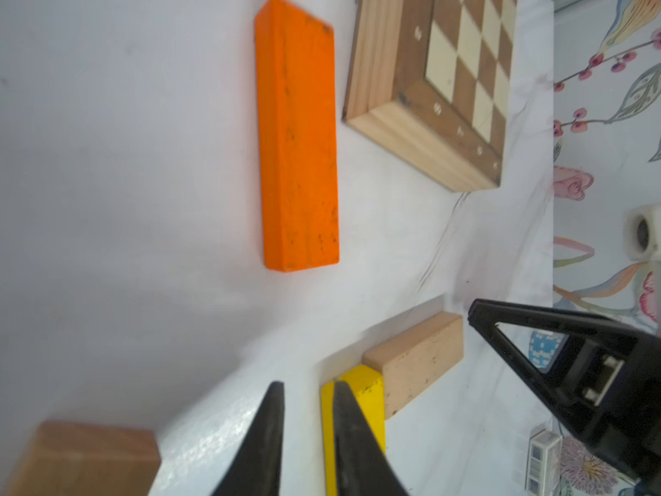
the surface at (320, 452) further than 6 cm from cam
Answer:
Yes.
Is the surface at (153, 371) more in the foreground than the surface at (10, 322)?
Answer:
No.
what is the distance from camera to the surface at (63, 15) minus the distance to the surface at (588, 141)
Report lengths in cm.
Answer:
-38.2
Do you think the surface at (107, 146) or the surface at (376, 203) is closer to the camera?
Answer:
surface at (107, 146)
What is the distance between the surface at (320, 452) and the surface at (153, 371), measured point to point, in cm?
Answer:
8.9
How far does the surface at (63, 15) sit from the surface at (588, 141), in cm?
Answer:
59.9
